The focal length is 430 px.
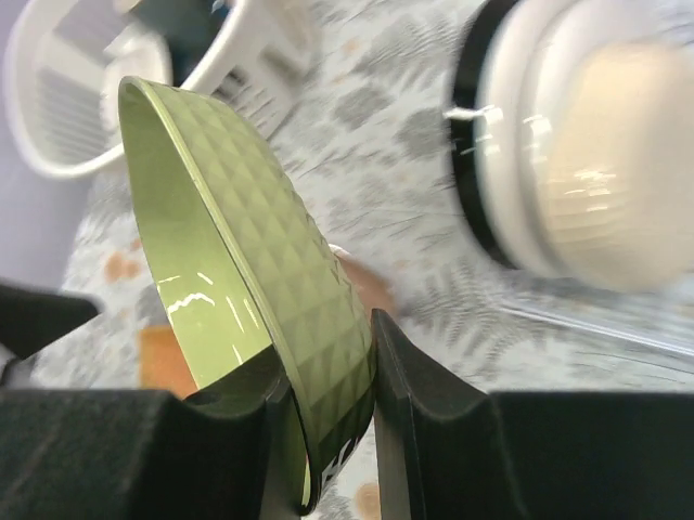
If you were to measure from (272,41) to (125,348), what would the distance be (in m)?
0.466

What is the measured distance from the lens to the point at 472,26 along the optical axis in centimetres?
26.2

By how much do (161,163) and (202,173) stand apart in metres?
0.087

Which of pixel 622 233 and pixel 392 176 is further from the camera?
pixel 392 176

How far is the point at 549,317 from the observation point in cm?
38.4

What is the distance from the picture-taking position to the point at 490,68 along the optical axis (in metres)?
0.247

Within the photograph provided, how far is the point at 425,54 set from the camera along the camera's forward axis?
18.88 inches

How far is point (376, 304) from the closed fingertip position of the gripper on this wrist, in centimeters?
26.8

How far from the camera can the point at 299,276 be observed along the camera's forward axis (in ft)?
0.322

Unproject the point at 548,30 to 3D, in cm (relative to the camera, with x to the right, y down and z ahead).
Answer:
(12.0, -14.0, 25.2)

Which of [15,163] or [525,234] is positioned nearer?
[525,234]

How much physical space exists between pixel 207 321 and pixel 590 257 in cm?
21.7

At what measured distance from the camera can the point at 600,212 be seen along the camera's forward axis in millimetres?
230

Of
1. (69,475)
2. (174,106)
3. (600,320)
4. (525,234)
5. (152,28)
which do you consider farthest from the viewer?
(152,28)

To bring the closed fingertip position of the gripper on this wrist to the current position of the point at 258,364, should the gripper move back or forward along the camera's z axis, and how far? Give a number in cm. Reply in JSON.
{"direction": "back", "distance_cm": 5.4}

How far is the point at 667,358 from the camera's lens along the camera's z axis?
342 mm

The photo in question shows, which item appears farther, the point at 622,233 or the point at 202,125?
the point at 622,233

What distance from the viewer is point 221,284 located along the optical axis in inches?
7.93

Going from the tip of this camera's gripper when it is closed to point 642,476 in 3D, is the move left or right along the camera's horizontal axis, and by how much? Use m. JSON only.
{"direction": "right", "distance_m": 0.023}

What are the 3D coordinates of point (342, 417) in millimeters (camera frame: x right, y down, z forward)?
(-1, 36, 100)

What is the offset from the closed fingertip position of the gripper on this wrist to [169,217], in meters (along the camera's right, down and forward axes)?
(-0.081, -0.041, 0.048)

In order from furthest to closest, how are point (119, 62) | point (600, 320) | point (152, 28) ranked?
point (119, 62) → point (152, 28) → point (600, 320)

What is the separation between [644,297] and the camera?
35.5 cm

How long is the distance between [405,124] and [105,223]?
50.8 cm

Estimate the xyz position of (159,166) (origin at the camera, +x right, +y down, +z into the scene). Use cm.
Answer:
(-7.6, -4.0, 17.1)

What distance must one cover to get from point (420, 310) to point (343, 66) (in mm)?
317

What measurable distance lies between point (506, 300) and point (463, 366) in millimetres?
76
